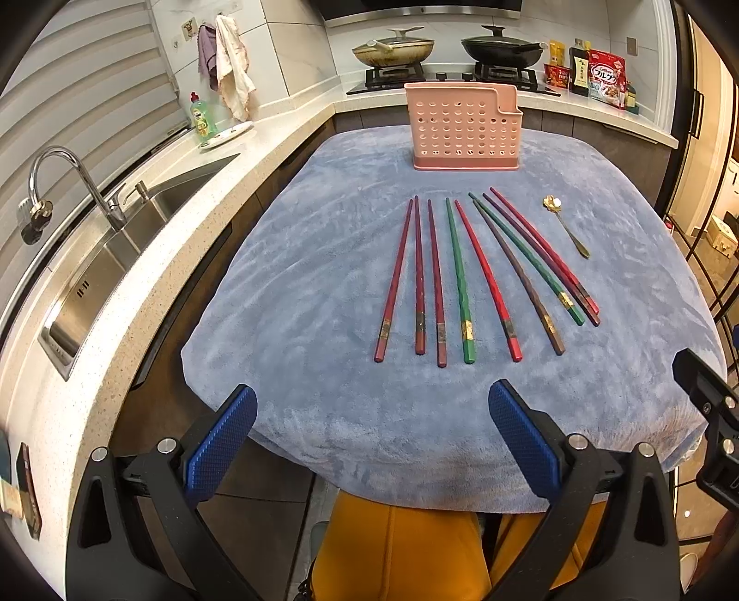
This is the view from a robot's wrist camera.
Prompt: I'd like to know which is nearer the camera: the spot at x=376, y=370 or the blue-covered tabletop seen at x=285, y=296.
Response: The spot at x=376, y=370 is nearer.

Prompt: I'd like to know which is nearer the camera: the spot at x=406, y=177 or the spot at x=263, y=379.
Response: The spot at x=263, y=379 is nearer.

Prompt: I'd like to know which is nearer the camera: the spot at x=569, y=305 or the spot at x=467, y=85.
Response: The spot at x=569, y=305 is nearer.

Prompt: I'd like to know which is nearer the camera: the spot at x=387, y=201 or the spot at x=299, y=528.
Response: The spot at x=387, y=201 is nearer.

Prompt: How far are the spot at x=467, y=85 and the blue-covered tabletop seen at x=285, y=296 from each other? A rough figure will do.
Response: 16 inches or so.

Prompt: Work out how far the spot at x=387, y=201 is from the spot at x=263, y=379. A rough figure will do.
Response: Just about 11 inches.

